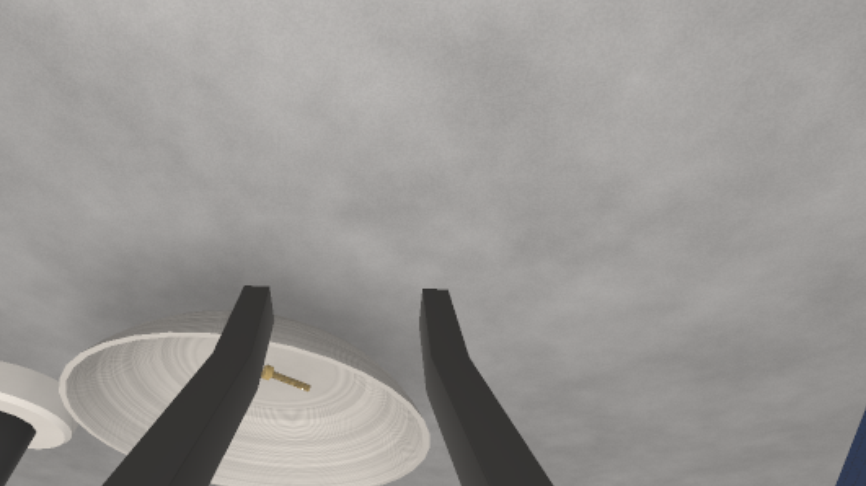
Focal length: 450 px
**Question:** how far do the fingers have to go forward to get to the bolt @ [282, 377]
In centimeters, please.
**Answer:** approximately 6.3cm

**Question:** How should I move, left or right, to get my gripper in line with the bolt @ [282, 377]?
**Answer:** left

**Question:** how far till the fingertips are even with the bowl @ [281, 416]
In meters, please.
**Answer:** approximately 0.073m

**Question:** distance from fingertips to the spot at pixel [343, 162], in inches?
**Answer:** approximately 2.1in

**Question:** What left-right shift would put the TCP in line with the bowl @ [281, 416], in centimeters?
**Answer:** left 5.0cm

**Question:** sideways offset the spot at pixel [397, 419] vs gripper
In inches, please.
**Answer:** right 0.8in

